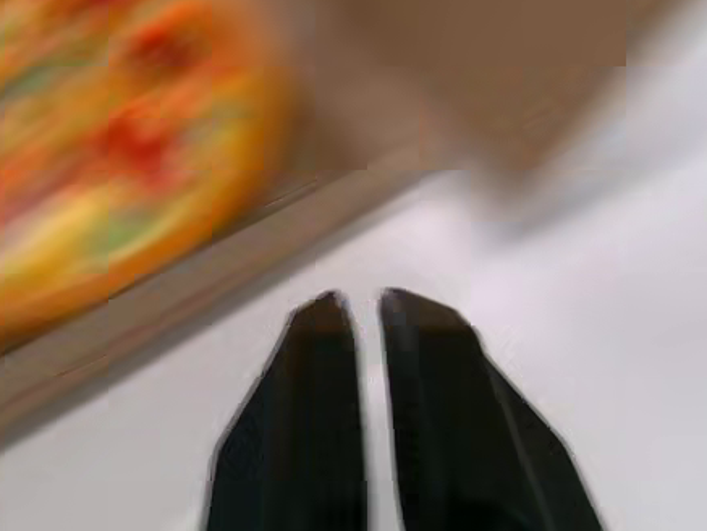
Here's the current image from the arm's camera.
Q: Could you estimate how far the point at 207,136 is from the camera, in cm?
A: Approximately 17.0 cm.
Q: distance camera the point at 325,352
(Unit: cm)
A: The point at 325,352 sits about 7.5 cm away.
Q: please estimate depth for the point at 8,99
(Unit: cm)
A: About 16.5 cm.
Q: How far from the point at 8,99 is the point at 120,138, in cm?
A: Approximately 3.4 cm.
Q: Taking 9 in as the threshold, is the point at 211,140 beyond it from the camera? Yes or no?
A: No
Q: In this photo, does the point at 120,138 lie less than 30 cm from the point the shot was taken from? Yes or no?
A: Yes
